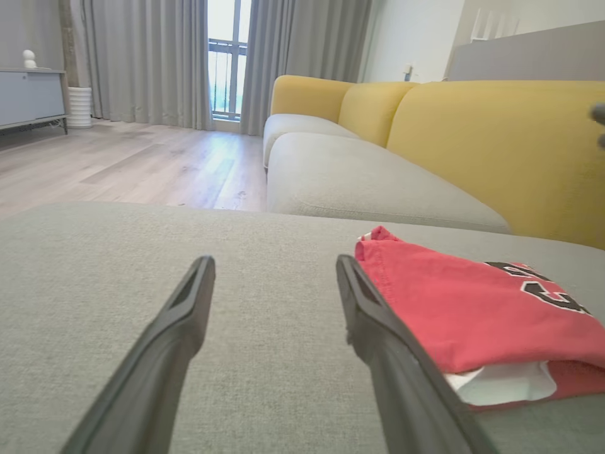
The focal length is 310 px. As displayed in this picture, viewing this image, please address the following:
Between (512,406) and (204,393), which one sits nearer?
(204,393)

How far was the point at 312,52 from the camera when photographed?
11.074 ft

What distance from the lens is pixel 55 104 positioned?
7.275 feet

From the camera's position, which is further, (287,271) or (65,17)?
(65,17)

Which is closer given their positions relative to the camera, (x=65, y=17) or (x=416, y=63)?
(x=416, y=63)

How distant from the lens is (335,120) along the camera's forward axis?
9.017ft

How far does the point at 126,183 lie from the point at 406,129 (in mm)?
1433

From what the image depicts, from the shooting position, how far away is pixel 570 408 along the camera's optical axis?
8.80 inches

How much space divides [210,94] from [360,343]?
152.42 inches

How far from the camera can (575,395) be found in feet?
0.76

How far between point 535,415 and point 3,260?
1.556 ft

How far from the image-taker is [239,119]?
142.84 inches

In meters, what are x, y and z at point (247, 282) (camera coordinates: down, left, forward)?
(0.053, 0.053, 0.290)

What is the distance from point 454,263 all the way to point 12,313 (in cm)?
38.3

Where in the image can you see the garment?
[475, 315]

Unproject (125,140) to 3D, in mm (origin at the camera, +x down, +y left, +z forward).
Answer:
(-744, 1507, 2510)

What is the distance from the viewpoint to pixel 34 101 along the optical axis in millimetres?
1988

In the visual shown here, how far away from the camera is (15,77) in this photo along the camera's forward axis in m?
1.79
